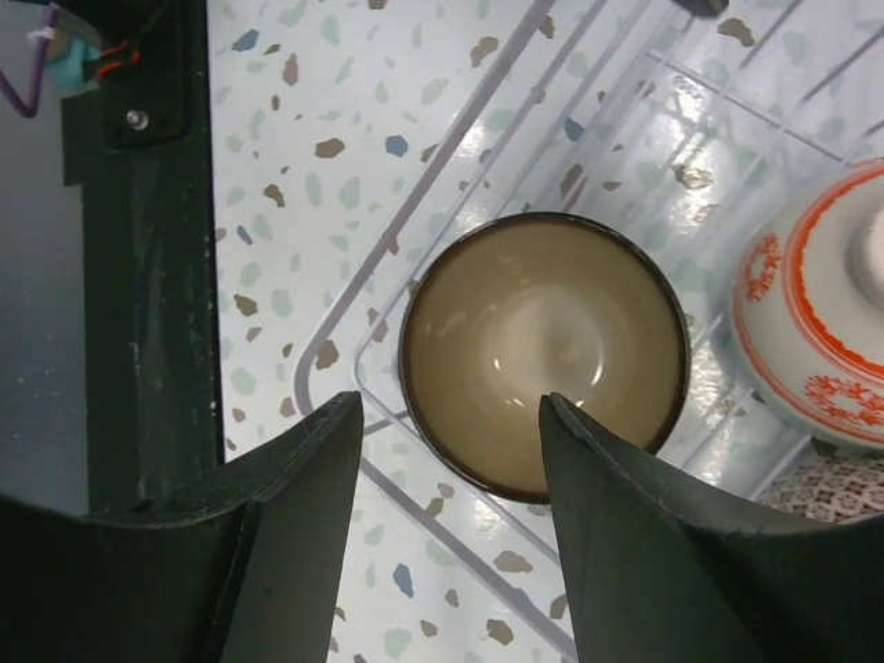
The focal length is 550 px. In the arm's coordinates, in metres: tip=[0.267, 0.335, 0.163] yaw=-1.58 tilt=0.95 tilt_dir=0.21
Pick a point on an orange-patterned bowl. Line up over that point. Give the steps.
Orange-patterned bowl: at (808, 289)
Going straight down, the gripper lands at: (520, 388)
Offset right in the picture ≈ 0.110 m
Offset up in the picture ≈ 0.037 m
Picture right, in the arm's axes = (cos(yaw), sin(yaw)) = (cos(-1.58), sin(-1.58)) = (-0.009, -1.000)
Picture up, in the arm's axes = (-sin(yaw), cos(yaw)) = (1.000, -0.009)
Move = offset right × picture right + offset up × picture up = 0.110 × (-0.009, -1.000) + 0.037 × (1.000, -0.009) = (0.036, -0.110) m
New position = tip + move = (0.267, 0.335) + (0.036, -0.110) = (0.303, 0.225) m
Distance to move = √(0.036² + (-0.110)²) = 0.116 m
Lined up before moving (within 0.02 m)? 0.116 ≥ 0.02, so no
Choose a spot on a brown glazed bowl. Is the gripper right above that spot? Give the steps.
Brown glazed bowl: at (542, 303)
Going straight down, the gripper lands at: (520, 388)
Offset right in the picture ≈ 0.012 m
Offset up in the picture ≈ 0.040 m
Picture right, in the arm's axes = (cos(yaw), sin(yaw)) = (cos(-1.58), sin(-1.58)) = (-0.009, -1.000)
Picture up, in the arm's axes = (-sin(yaw), cos(yaw)) = (1.000, -0.009)
Move = offset right × picture right + offset up × picture up = 0.012 × (-0.009, -1.000) + 0.040 × (1.000, -0.009) = (0.040, -0.012) m
New position = tip + move = (0.267, 0.335) + (0.040, -0.012) = (0.307, 0.323) m
Distance to move = √(0.040² + (-0.012)²) = 0.042 m
Lined up (within 0.02 m)? 0.042 ≥ 0.02, so no
